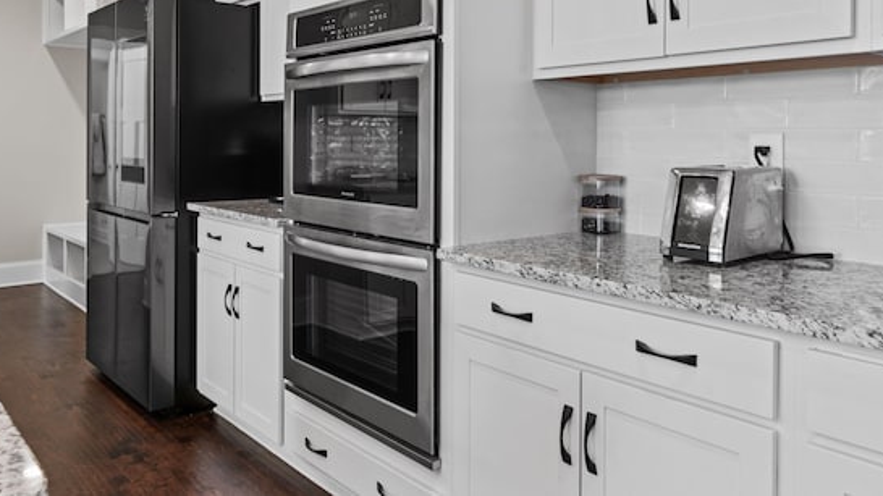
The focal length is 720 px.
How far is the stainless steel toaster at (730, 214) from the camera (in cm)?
174.8
